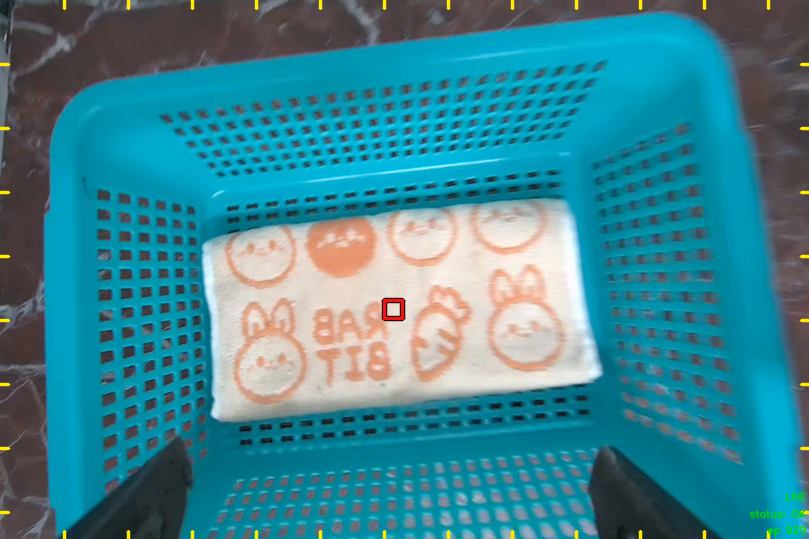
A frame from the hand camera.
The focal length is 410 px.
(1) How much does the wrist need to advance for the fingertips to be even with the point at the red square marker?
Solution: 18cm
